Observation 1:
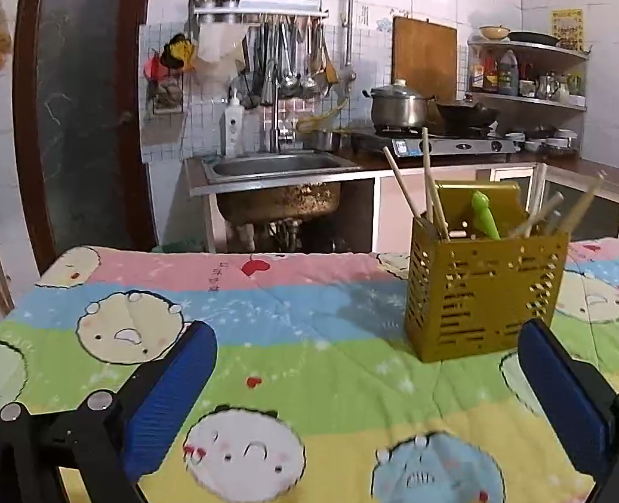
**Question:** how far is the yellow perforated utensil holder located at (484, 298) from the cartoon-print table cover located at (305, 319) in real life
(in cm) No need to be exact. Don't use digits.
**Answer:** Twenty centimetres

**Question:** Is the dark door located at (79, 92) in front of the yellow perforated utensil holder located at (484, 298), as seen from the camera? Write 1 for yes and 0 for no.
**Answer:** 0

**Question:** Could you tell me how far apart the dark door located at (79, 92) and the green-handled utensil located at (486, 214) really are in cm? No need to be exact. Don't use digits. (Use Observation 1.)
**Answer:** One hundred sixty-four centimetres

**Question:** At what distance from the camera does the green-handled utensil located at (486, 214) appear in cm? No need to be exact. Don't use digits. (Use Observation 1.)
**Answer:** Thirty-five centimetres

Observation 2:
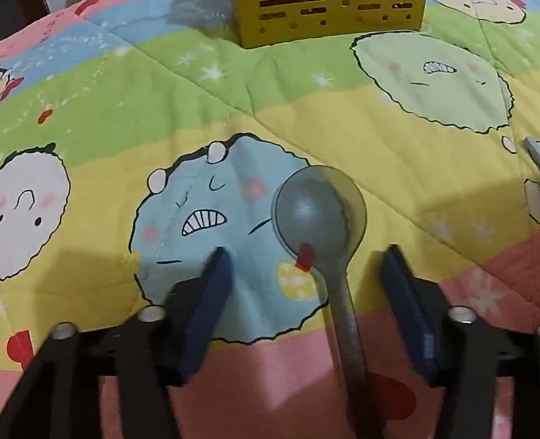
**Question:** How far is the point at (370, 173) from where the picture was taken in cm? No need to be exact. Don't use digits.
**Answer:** Fourteen centimetres

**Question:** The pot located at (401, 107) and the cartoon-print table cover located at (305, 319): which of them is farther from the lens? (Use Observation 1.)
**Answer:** The pot

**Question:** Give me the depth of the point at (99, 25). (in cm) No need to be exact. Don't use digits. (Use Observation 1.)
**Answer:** One hundred eighteen centimetres

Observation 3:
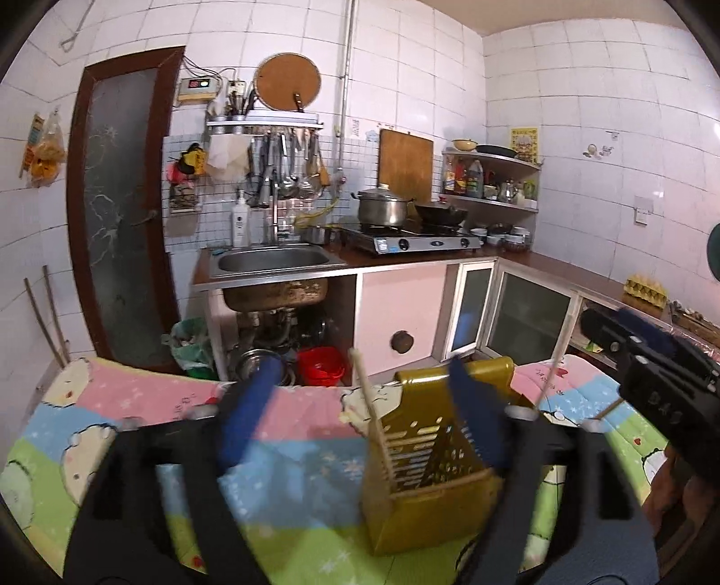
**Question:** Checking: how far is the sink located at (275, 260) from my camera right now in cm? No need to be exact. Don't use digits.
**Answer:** One hundred eleven centimetres

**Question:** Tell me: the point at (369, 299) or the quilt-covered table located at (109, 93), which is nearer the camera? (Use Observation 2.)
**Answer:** The point at (369, 299)

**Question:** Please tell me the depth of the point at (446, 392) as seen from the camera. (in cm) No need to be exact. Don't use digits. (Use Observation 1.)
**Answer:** Thirty centimetres

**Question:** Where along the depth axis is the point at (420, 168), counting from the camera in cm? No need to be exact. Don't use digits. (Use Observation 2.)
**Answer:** Fourteen centimetres

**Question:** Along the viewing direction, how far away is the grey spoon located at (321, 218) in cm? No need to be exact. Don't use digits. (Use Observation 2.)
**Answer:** Thirteen centimetres

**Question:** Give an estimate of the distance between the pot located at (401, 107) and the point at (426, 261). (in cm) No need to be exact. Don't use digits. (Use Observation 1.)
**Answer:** One hundred twenty-two centimetres

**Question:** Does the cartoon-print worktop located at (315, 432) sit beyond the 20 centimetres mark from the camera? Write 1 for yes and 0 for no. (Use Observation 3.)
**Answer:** 1

